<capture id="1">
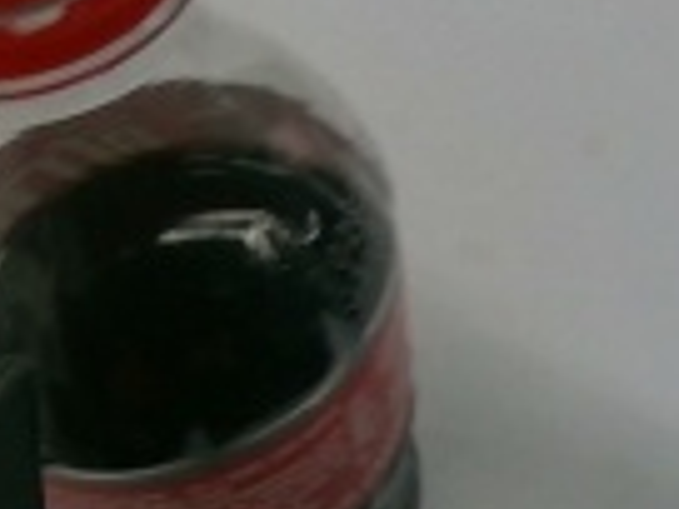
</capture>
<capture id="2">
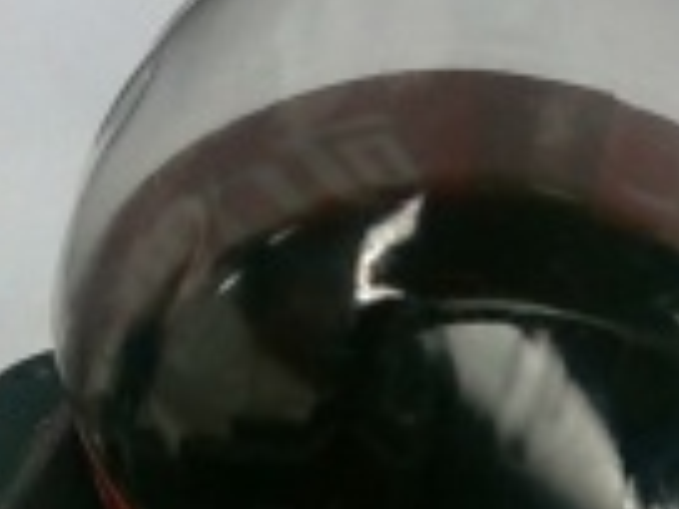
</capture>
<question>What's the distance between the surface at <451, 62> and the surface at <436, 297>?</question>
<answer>0.014 metres</answer>
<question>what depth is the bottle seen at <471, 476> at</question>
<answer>0.064 metres</answer>
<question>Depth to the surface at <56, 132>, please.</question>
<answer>0.303 metres</answer>
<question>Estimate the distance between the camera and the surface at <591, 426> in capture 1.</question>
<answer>0.224 metres</answer>
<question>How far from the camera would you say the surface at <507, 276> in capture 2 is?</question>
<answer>0.065 metres</answer>
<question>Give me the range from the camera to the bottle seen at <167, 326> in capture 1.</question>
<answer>0.133 metres</answer>
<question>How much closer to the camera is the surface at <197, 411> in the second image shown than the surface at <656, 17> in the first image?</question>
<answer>0.227 metres</answer>
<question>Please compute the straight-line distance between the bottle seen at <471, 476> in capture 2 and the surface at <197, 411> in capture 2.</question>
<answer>0.018 metres</answer>
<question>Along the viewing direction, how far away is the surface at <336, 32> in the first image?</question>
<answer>0.305 metres</answer>
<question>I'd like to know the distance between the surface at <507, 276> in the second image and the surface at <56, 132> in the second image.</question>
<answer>0.256 metres</answer>
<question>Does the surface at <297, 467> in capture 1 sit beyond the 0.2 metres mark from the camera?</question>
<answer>no</answer>
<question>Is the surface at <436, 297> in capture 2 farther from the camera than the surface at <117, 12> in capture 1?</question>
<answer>no</answer>
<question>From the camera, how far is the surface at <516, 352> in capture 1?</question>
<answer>0.237 metres</answer>
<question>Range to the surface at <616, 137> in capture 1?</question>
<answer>0.272 metres</answer>
